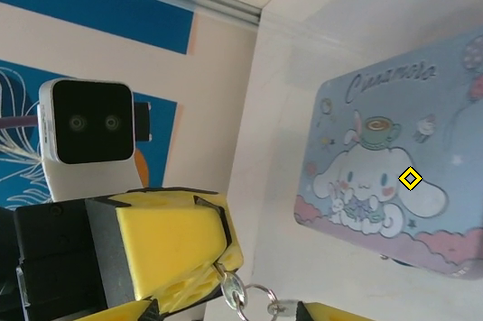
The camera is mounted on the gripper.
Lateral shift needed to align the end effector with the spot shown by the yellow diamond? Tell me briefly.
About 107 mm to the right.
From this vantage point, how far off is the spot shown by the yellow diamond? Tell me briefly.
About 206 mm from the camera.
